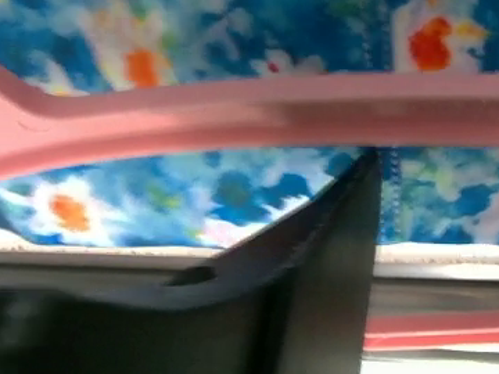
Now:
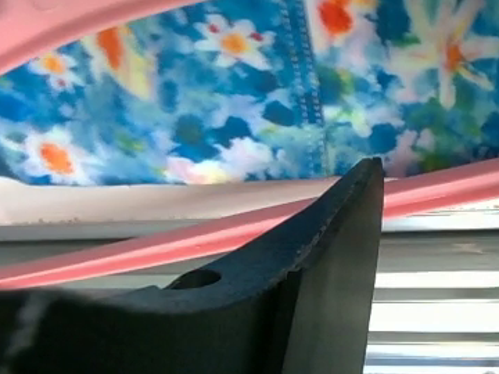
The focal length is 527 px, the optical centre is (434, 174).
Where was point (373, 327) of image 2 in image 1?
out of view
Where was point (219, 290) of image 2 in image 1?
on the gripper
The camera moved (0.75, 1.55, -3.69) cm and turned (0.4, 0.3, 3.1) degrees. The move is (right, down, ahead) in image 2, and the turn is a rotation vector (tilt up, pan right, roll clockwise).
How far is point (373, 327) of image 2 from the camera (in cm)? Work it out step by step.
Same point in image 1: out of view, so can't triangulate
Depth ≈ 24.7 cm
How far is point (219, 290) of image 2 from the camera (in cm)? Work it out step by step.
Same point in image 1: it moves with the camera, so can't triangulate
Depth ≈ 6.7 cm
